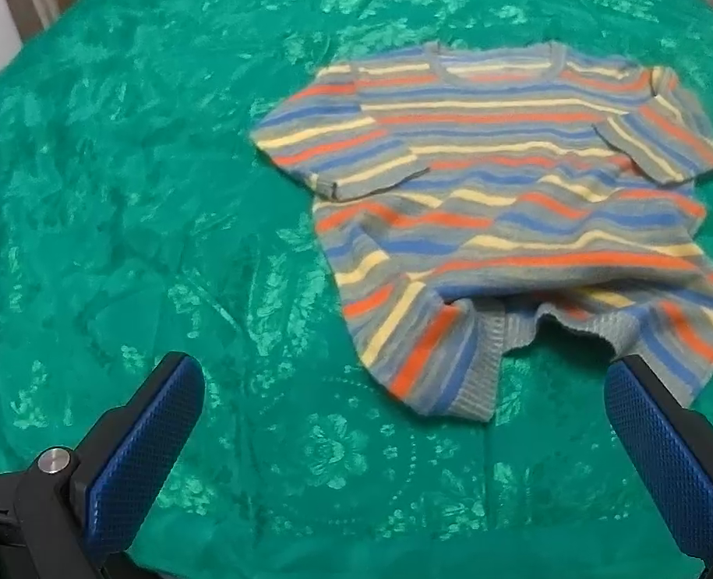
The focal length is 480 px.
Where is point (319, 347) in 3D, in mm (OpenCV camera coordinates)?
(-23, 37, 301)

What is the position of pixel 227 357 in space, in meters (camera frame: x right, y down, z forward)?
(-0.084, 0.045, 0.306)

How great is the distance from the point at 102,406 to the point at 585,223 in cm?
35.2

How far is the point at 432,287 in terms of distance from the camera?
0.871ft

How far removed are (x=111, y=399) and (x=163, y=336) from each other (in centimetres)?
6.0

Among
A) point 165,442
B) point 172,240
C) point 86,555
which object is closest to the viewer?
point 86,555

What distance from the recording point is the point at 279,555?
251mm

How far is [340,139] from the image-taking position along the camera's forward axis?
0.410 meters

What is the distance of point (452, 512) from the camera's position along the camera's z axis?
243mm

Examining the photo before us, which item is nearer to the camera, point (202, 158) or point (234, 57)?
point (202, 158)

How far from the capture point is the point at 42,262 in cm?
37.7

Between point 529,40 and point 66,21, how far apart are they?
3.176 ft

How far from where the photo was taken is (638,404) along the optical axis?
0.089 m

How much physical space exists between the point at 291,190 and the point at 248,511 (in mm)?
246

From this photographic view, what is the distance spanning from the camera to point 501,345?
273 millimetres

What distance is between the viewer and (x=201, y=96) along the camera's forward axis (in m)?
0.501

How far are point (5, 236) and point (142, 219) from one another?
0.180m

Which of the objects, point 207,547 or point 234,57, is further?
point 234,57

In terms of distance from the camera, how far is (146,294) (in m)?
0.345

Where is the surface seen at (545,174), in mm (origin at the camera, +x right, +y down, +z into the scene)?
(144, -86, 342)

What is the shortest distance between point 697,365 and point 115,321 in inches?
15.72

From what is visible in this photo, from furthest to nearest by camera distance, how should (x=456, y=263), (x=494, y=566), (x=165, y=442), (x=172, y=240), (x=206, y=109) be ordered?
(x=206, y=109) > (x=172, y=240) > (x=456, y=263) > (x=494, y=566) > (x=165, y=442)
